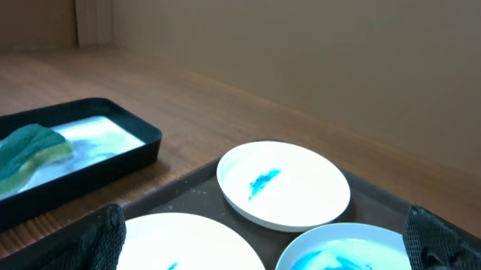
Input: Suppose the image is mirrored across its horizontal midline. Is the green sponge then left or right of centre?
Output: left
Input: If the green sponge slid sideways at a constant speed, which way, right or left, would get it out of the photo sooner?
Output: left
